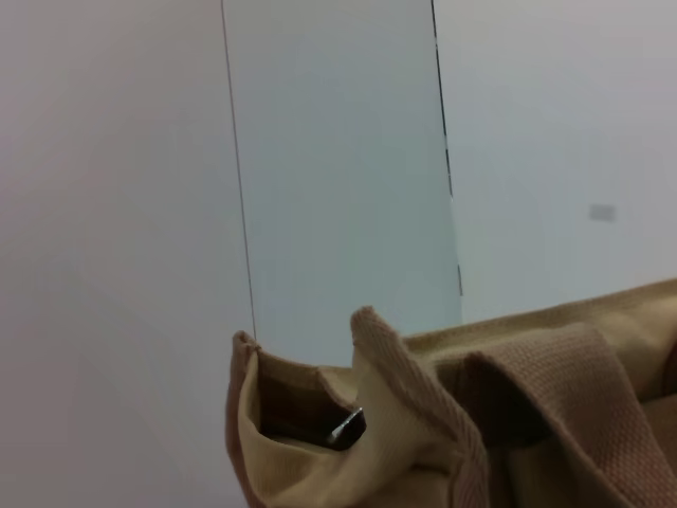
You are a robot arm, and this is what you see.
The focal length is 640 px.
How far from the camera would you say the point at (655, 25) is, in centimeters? 80.6 centimeters
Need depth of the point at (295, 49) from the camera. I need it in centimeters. 75.0 centimeters
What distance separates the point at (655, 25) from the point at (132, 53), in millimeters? 630 millimeters
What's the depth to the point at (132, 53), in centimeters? 58.3 centimeters
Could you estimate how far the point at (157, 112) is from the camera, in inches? 23.6 inches
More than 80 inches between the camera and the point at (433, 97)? nope
